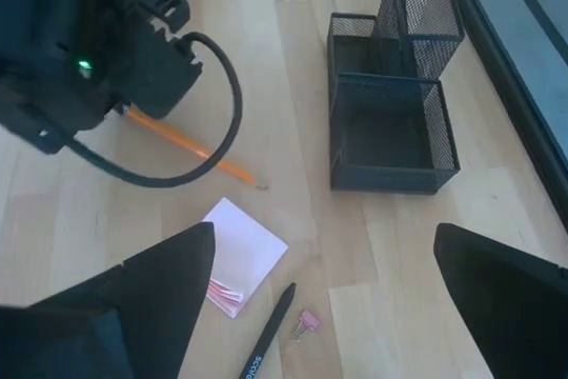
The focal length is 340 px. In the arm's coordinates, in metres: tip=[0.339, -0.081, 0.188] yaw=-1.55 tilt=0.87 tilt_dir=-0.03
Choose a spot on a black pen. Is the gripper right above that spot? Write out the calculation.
Black pen: at (274, 320)
Spot straight below the gripper: (287, 326)
Offset right in the image ≈ -0.011 m
Offset up in the image ≈ 0.003 m
Image right, in the arm's axes = (cos(yaw), sin(yaw)) = (cos(-1.55), sin(-1.55)) = (0.021, -1.000)
Image up, in the arm's axes = (-sin(yaw), cos(yaw)) = (1.000, 0.021)
Move = offset right × image right + offset up × image up = -0.011 × (0.021, -1.000) + 0.003 × (1.000, 0.021) = (0.003, 0.011) m
Target = tip + move = (0.339, -0.081) + (0.003, 0.011) = (0.342, -0.070) m
Distance to move = √(0.003² + 0.011²) = 0.011 m
Lined up (within 0.02 m)? 0.011 < 0.02, so yes
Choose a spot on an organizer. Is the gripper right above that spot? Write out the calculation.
Organizer: at (394, 117)
Spot straight below the gripper: (287, 326)
Offset right in the image ≈ 0.116 m
Offset up in the image ≈ 0.213 m
Image right, in the arm's axes = (cos(yaw), sin(yaw)) = (cos(-1.55), sin(-1.55)) = (0.021, -1.000)
Image up, in the arm's axes = (-sin(yaw), cos(yaw)) = (1.000, 0.021)
Move = offset right × image right + offset up × image up = 0.116 × (0.021, -1.000) + 0.213 × (1.000, 0.021) = (0.215, -0.112) m
Target = tip + move = (0.339, -0.081) + (0.215, -0.112) = (0.554, -0.193) m
Distance to move = √(0.215² + (-0.112)²) = 0.242 m
Lined up (within 0.02 m)? 0.242 ≥ 0.02, so no
